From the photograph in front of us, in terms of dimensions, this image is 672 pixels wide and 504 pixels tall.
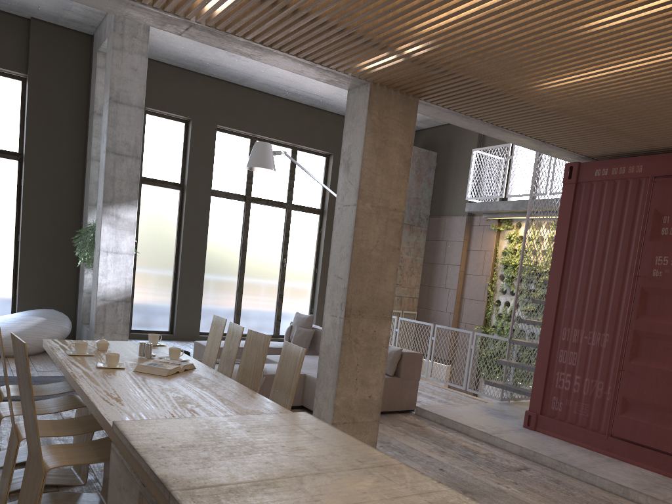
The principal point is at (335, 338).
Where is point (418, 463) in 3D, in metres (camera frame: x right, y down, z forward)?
(0.77, 1.17, 5.40)

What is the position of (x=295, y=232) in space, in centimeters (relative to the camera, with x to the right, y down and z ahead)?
(-89, -235, 1272)

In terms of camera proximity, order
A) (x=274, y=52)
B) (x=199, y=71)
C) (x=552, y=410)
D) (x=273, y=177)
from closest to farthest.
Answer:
(x=274, y=52) < (x=552, y=410) < (x=199, y=71) < (x=273, y=177)

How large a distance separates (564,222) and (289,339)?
4.50 metres

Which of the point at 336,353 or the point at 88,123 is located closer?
the point at 336,353

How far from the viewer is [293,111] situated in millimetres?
12030

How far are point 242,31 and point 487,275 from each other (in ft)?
27.6

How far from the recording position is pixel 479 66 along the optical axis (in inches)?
163

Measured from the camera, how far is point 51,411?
3911 millimetres

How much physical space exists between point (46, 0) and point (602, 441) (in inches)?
375

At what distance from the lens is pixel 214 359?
197 inches

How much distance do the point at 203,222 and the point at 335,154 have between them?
3.45 m

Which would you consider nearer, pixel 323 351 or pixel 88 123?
pixel 323 351

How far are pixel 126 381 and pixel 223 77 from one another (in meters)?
9.15

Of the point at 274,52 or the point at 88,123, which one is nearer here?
the point at 274,52

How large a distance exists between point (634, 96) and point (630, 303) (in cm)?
211

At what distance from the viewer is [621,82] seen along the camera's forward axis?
4.14 meters

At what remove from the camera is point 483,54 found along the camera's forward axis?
12.8 ft

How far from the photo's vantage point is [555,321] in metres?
6.62

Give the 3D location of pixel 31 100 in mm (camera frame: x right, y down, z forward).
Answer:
(-4876, -3817, 9205)

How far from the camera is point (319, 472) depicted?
223 cm

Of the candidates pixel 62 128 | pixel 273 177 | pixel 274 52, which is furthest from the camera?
pixel 273 177

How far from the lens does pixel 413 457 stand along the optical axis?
557cm
